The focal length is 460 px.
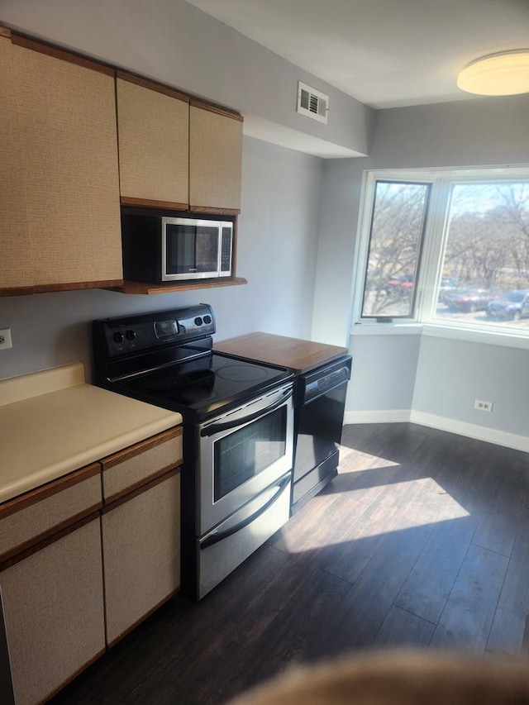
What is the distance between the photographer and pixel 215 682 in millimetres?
1668

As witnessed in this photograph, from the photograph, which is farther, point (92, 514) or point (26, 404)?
point (26, 404)

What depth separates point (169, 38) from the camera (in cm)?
176

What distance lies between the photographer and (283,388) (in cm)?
228

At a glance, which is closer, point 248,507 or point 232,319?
point 248,507

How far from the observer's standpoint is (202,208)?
6.98ft

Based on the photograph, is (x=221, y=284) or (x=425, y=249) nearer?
(x=221, y=284)

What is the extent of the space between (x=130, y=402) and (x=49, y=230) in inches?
28.8

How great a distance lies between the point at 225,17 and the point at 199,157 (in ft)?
1.84

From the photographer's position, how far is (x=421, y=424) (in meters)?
4.04

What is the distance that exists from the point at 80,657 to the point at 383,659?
66.6 inches

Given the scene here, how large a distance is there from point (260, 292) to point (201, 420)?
1.55 metres

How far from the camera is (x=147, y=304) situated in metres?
2.35

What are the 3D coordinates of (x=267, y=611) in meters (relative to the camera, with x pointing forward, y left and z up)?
(2.00, -0.01, -1.13)

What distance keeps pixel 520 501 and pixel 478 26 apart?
2619mm

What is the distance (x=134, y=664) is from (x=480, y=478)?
248cm

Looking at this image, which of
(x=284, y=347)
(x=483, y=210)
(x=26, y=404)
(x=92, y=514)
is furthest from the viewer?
(x=483, y=210)

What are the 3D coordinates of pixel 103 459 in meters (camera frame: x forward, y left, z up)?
(1.53, 0.54, -0.36)

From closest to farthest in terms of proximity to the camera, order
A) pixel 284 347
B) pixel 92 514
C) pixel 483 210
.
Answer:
pixel 92 514 → pixel 284 347 → pixel 483 210

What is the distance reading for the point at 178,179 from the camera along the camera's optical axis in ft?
6.47

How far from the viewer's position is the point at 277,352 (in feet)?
8.98

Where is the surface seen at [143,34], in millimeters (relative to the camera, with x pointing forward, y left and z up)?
(1670, 441, 1159)

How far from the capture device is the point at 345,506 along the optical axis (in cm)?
278
